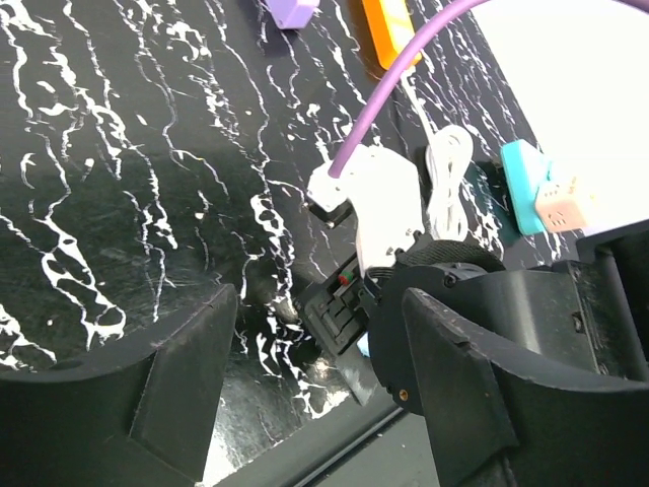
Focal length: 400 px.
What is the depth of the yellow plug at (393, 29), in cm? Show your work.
Actual span ≈ 5.7 cm
Edges: (372, 35), (411, 24)
Apparent span = √((411 - 372)² + (35 - 24)²) = 41 px
Depth = focal length × actual span / apparent span = 400 × 5.7 / 41 = 55.6 cm
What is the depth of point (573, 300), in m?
0.147
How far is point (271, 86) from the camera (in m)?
0.420
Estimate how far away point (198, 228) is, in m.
0.331
